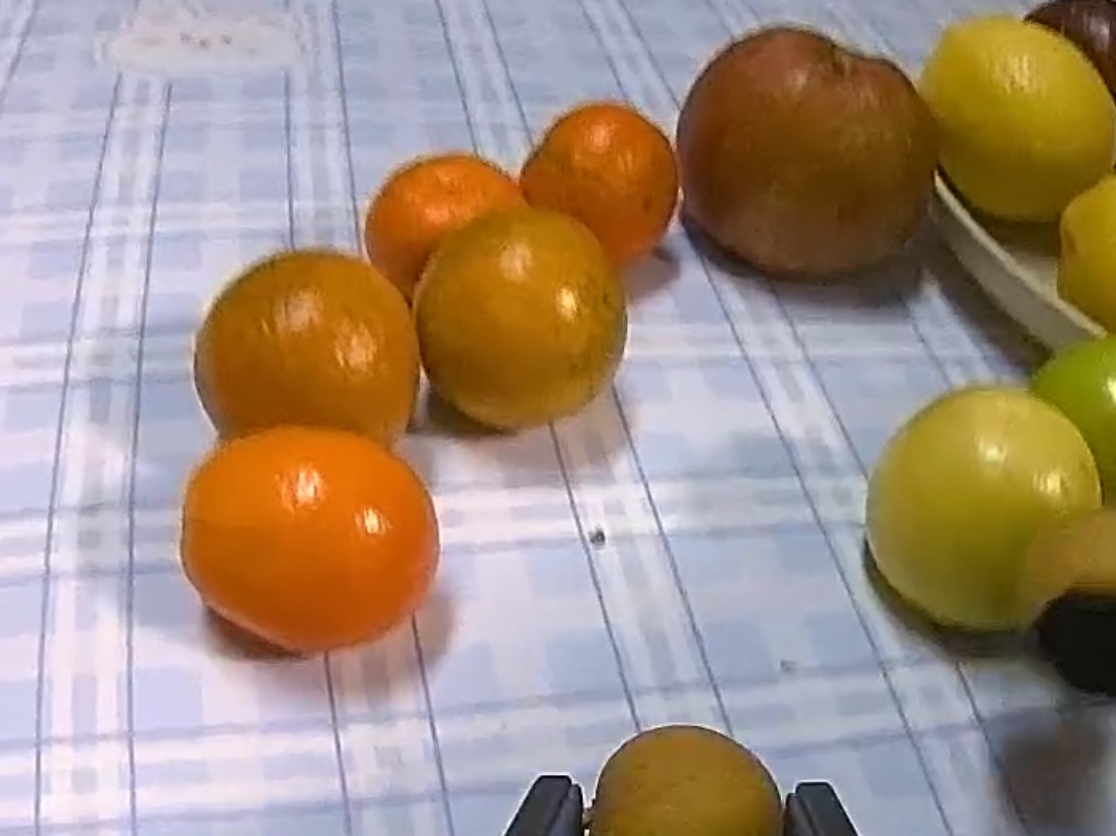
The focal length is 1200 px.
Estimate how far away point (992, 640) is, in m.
0.234
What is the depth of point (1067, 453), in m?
0.216
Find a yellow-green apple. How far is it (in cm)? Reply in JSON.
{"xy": [977, 498], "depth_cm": 21.3}
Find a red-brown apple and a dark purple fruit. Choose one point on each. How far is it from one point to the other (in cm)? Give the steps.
Red-brown apple: at (800, 149), depth ≈ 26.8 cm
Dark purple fruit: at (1112, 53), depth ≈ 33.0 cm
Offset across the image ≈ 12.0 cm
Depth offset = 33.0 - 26.8 = 6.2 cm
Distance = √(offset across the image² + depth offset²) = √(12.0² + 6.2²) = 13.5 cm
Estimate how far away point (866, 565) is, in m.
0.242
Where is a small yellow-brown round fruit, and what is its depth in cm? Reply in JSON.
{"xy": [680, 817], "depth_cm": 14.4}
